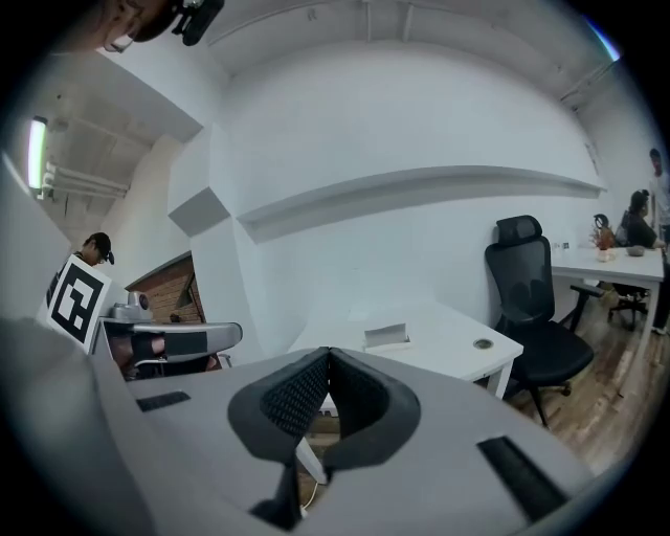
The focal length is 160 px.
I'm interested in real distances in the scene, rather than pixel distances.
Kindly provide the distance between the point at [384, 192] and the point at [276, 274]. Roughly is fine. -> ~811 mm
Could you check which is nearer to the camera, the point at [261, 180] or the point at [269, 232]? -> The point at [261, 180]
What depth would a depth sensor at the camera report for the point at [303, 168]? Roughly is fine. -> ~724 mm
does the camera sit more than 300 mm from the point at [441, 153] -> Yes
